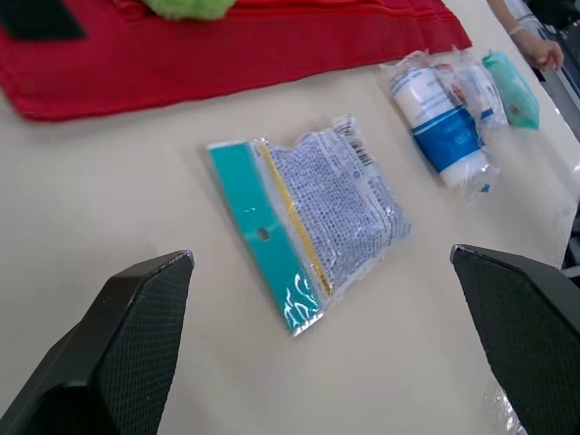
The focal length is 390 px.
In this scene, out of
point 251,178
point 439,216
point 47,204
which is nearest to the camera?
point 47,204

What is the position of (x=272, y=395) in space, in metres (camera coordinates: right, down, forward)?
(-0.006, 0.057, 0.123)

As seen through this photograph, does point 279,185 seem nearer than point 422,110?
Yes

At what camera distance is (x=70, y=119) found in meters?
0.121

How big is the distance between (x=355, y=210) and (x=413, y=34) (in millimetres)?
216

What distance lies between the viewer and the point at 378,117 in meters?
0.247

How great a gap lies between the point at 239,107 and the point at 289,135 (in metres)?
0.027

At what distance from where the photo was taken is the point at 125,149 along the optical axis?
12.9 centimetres

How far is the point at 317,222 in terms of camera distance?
169 millimetres

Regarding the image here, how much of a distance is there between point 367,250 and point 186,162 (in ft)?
0.298

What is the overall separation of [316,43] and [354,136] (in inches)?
2.47

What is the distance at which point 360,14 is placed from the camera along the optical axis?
27.3 cm

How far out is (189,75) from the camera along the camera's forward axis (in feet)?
0.526

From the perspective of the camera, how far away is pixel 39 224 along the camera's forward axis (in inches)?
4.08

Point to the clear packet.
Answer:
(316, 218)

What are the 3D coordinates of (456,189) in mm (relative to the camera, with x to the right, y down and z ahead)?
(116, -19, 271)

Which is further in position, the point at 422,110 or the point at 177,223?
the point at 422,110

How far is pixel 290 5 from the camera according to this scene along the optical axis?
0.222 meters
